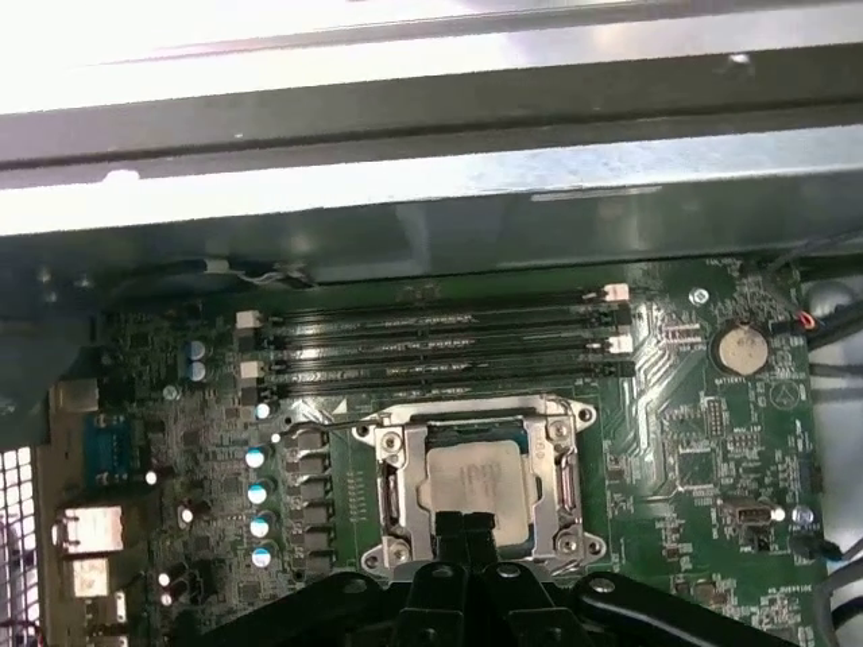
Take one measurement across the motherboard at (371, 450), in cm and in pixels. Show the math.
Real size ≈ 30.4 cm
Edges: (84, 450), (813, 452)
Size in the image = √((813 − 84)² + (452 − 450)²) = 729 px
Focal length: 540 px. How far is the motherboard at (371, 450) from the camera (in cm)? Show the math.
Depth = focal length × real size / size in the image = 540 × 30.4 / 729 = 22.5 cm
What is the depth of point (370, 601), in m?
0.107
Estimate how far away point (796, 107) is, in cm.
7.9
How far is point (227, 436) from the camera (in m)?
0.228
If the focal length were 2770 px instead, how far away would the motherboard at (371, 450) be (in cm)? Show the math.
Depth = focal length × real size / size in the image = 2770 × 30.4 / 729 = 115.5 cm
